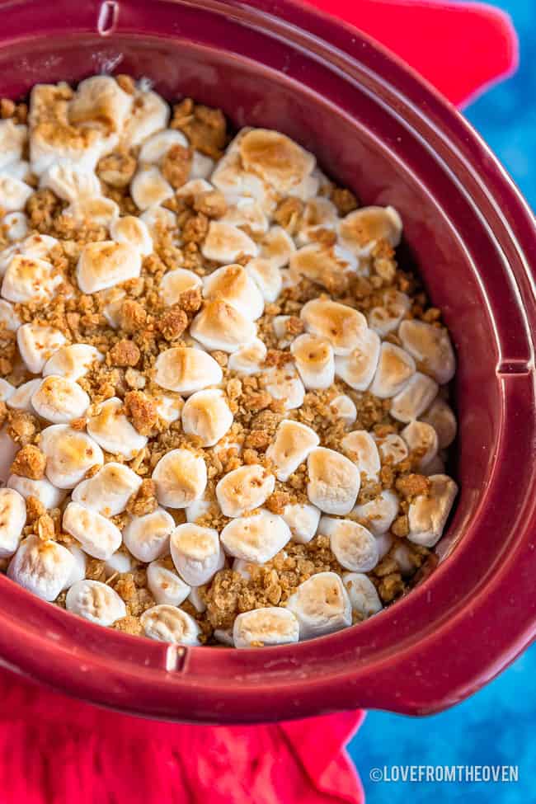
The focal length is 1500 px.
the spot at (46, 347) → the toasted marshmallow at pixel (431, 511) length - 102mm
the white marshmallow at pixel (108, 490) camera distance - 353mm
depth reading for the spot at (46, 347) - 363mm
